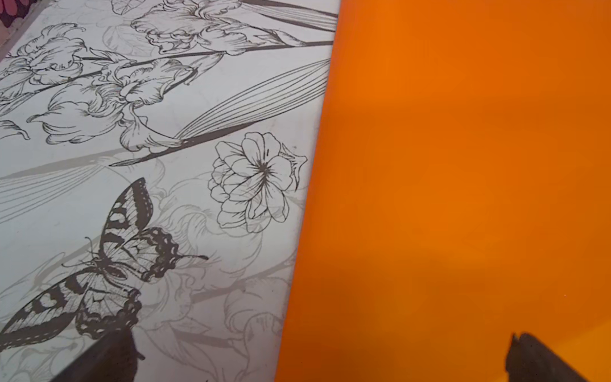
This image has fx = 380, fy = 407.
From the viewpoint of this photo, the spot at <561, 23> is 27.4 cm away.
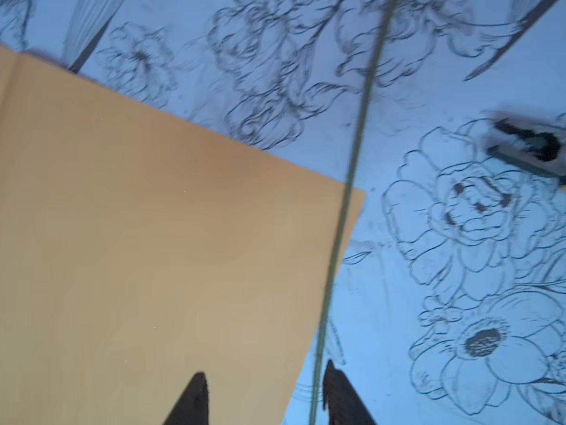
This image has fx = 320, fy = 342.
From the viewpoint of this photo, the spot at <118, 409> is 22.2 cm away.
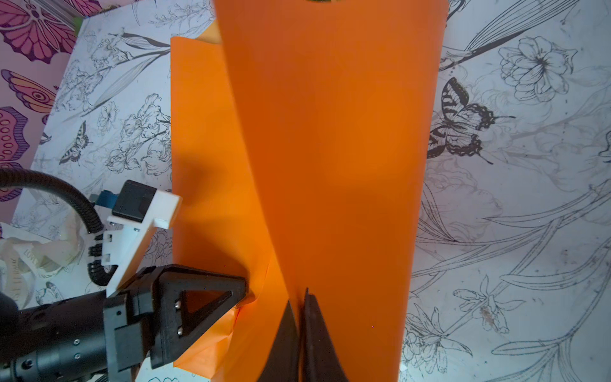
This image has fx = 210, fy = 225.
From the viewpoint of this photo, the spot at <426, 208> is 20.1 cm away.
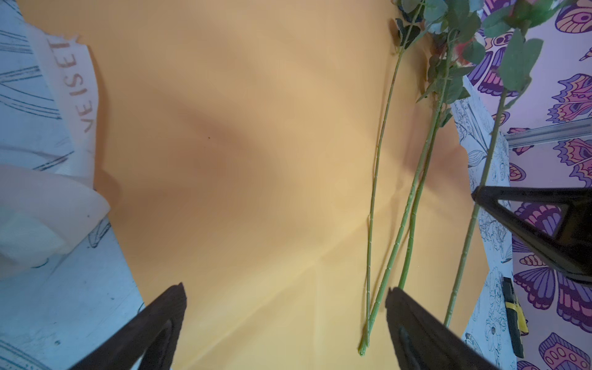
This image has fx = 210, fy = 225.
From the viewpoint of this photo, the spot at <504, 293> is 49.0 cm away.
